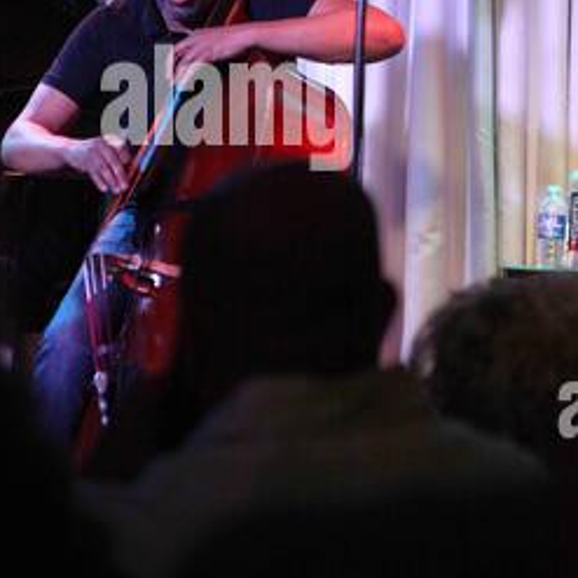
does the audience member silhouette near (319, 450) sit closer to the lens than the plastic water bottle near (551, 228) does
Yes.
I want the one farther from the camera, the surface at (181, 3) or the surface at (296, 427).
The surface at (181, 3).
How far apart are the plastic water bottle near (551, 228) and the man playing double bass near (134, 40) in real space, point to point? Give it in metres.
Around 1.31 metres.
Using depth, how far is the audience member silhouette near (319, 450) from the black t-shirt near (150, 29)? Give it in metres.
Around 1.66 metres.
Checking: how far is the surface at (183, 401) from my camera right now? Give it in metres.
Around 2.07 metres.
